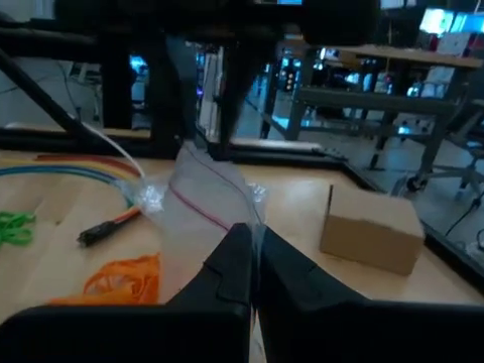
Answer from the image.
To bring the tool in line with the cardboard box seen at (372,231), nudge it right.
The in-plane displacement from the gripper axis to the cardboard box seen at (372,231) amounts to 16.7 cm to the right and 12.5 cm down.
